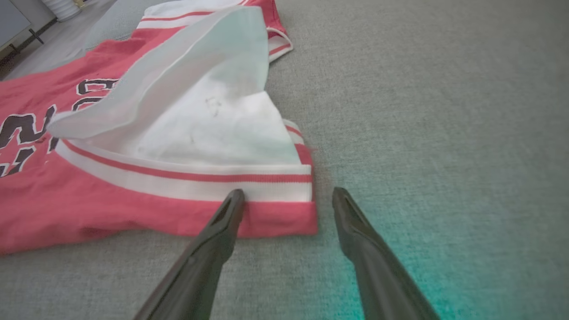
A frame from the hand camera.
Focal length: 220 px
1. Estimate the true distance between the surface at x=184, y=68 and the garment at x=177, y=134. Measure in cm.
about 3.7 centimeters
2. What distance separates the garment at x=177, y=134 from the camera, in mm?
about 109 millimeters
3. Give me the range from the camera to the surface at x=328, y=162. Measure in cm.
about 11.8 centimeters
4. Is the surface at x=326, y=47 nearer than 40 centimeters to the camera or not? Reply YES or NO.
YES
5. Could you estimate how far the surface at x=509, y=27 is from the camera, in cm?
about 15.6 centimeters
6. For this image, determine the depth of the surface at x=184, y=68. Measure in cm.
about 11.6 centimeters
